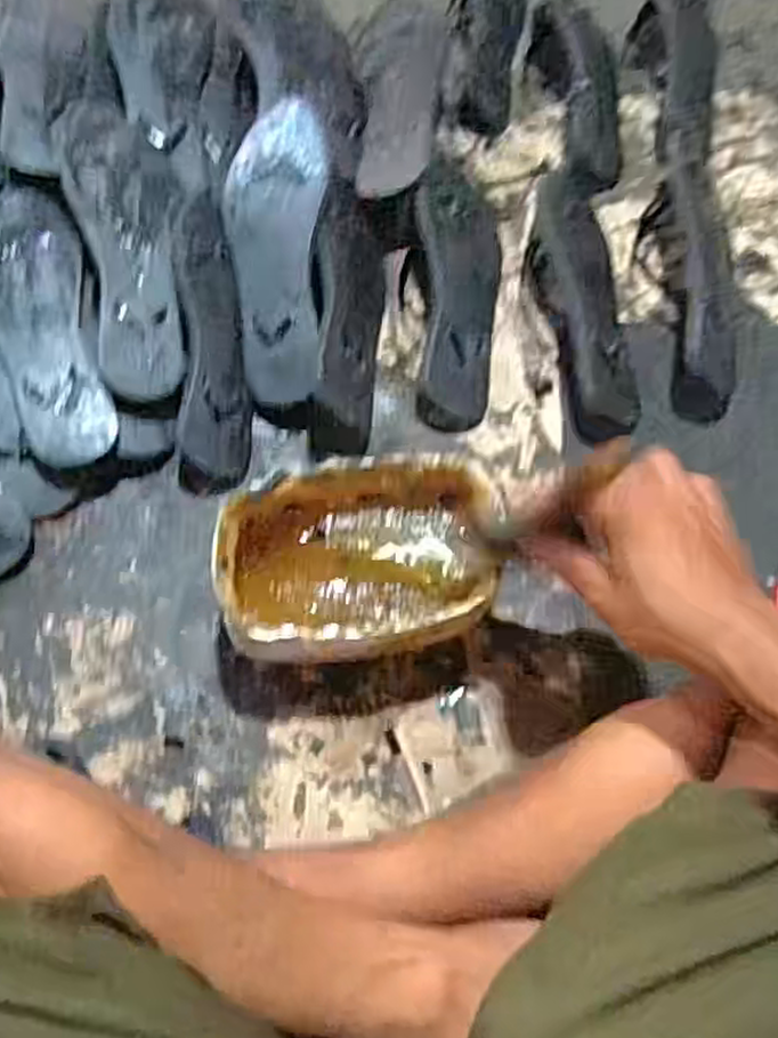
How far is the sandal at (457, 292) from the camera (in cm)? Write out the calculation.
Edges: (454, 161), (459, 432)
Physical span ~ 22.6 cm
Apparent span = sqrt((459 - 454)**2 + (432 - 161)**2) = 271 px
Focal length ~ 850 px
Depth = focal length * physical span / apparent span = 850 * 22.6 / 271 = 70.9 cm
